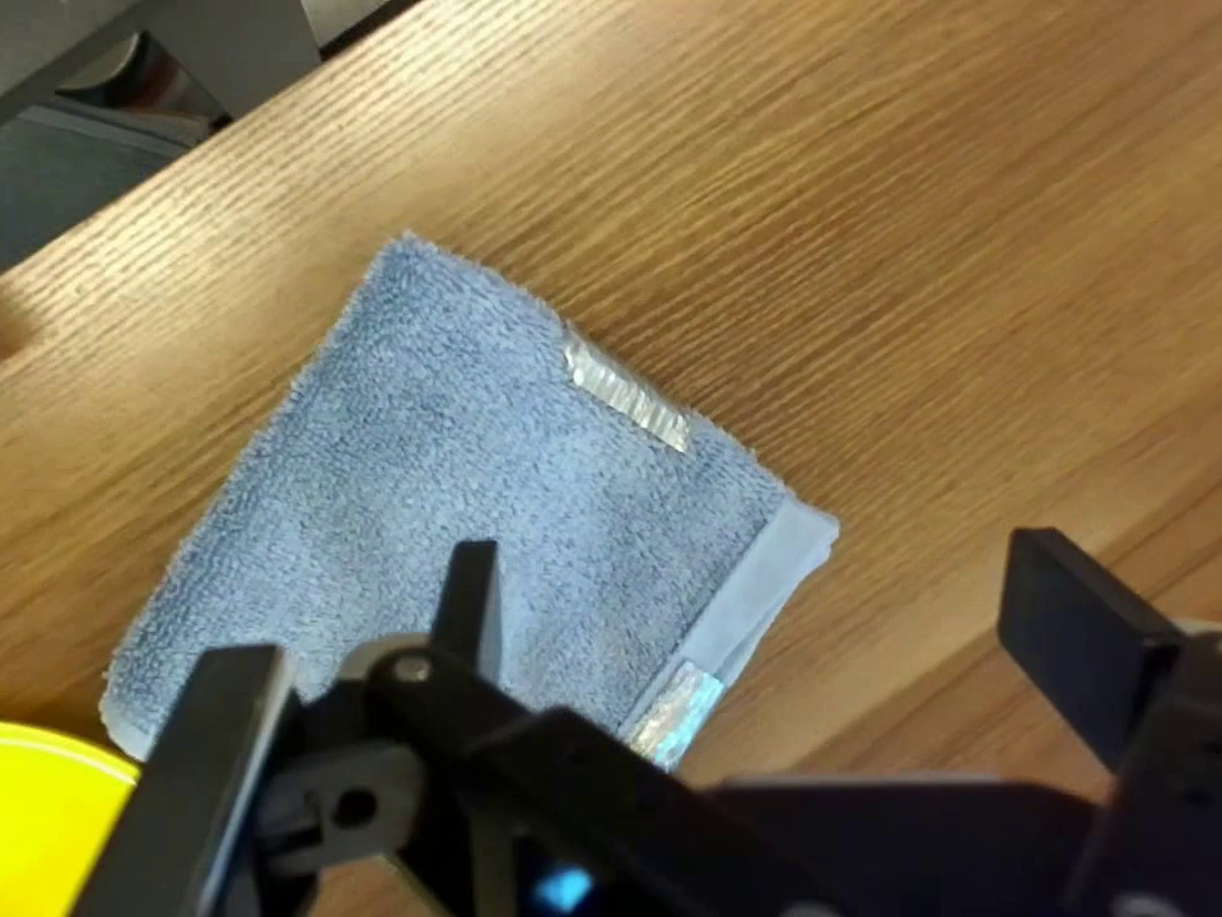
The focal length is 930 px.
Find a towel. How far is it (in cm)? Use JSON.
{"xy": [461, 428], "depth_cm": 28.4}
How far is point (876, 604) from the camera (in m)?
0.34
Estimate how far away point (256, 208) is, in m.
0.27
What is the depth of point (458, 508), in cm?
28.9
